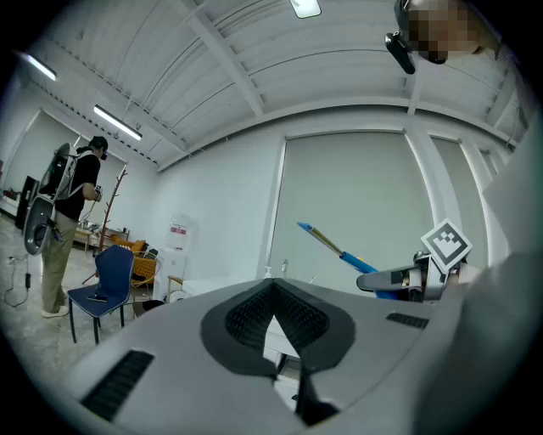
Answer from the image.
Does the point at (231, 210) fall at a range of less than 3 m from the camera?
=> Yep
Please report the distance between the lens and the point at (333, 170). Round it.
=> Around 1.19 m
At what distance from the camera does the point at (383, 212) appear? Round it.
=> Around 0.89 m
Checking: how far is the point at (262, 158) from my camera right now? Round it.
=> Around 1.41 m
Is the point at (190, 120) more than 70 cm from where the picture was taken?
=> Yep
